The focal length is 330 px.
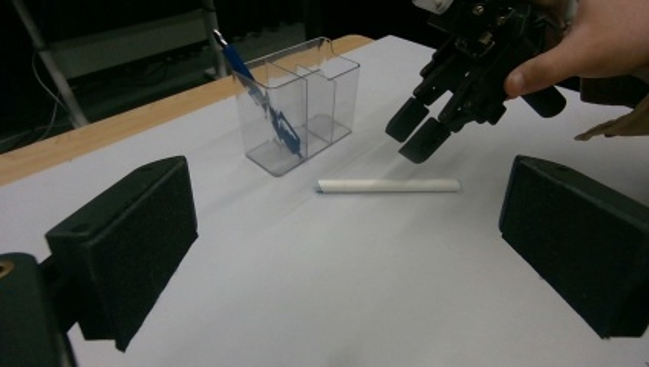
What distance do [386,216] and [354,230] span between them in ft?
0.119

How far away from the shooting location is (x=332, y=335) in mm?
230

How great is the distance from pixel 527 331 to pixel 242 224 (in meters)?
0.240

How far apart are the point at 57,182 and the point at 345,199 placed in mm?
294

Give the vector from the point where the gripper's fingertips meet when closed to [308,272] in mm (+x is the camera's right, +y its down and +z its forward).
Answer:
(-23, 70, 155)

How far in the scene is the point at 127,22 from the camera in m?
1.709

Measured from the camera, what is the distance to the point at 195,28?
5.578 ft

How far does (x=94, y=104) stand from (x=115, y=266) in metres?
2.099

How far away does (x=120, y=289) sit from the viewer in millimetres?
63

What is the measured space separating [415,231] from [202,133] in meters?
0.276

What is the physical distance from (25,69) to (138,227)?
189.9 cm

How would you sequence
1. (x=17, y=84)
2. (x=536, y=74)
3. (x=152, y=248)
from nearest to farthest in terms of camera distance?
(x=152, y=248), (x=536, y=74), (x=17, y=84)

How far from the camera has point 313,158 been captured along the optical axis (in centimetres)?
37.7

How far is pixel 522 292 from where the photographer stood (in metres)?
0.257

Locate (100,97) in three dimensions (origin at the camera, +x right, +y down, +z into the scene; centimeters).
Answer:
(-122.9, -47.6, 180.7)

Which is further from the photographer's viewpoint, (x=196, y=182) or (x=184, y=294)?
(x=196, y=182)

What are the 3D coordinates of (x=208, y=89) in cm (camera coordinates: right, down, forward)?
(-18.7, -15.3, 53.7)

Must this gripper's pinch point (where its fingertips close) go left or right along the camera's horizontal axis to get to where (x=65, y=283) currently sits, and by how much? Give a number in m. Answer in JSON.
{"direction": "left", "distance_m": 0.054}

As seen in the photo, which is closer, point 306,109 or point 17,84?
point 306,109

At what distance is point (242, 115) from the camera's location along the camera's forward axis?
337mm

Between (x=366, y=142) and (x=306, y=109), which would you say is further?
(x=366, y=142)

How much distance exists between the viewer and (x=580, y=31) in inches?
8.62

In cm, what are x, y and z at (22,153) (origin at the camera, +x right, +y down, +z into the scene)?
(-37.0, -3.7, 40.3)

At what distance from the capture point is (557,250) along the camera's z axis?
0.077 meters

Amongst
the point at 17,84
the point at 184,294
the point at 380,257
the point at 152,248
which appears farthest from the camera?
the point at 17,84

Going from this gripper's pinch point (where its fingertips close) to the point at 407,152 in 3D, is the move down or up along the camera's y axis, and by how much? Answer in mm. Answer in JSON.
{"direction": "up", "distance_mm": 29}

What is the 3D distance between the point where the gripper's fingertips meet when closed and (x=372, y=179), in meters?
0.228
